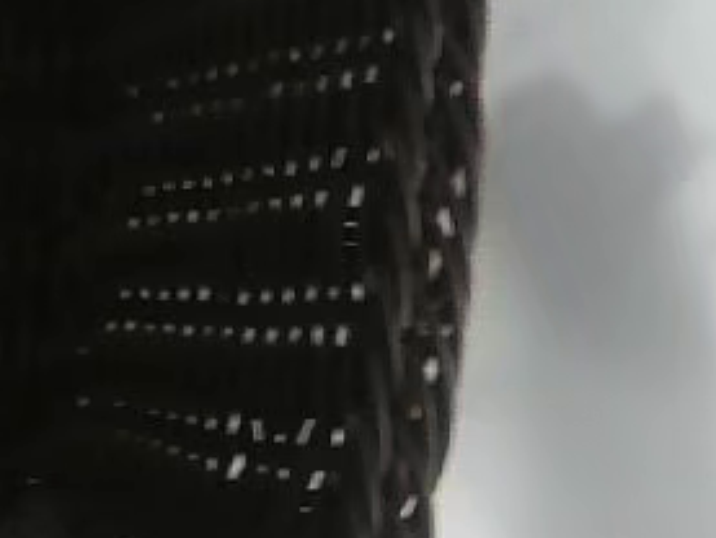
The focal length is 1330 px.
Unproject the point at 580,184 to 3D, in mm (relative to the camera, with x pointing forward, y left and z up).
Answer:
(391, -66, 25)

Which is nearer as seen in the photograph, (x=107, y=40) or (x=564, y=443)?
(x=107, y=40)

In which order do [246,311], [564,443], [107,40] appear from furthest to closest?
[564,443], [107,40], [246,311]

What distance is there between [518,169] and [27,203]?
0.146 m

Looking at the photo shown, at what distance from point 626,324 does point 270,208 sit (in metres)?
0.174

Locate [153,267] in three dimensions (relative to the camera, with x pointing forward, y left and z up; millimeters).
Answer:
(278, 41, 0)

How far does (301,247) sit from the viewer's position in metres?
0.240

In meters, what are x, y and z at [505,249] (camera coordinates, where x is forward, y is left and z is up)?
(0.375, -0.042, 0.005)

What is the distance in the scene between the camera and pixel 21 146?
29.2 centimetres

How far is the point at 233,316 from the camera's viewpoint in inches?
9.91

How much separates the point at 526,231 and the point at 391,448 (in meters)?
0.174

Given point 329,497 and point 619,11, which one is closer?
point 329,497

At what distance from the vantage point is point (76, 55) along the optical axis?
11.83 inches

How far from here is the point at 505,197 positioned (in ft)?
1.238

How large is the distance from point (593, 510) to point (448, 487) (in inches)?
1.94

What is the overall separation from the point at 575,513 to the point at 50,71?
185mm

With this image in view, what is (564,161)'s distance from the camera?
390 millimetres

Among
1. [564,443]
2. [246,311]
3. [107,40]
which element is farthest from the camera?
[564,443]

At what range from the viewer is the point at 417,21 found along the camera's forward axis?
230mm

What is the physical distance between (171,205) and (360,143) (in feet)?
0.192

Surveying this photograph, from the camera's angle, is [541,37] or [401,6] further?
[541,37]

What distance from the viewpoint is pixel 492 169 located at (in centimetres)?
37.6

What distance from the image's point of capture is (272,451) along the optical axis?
232mm
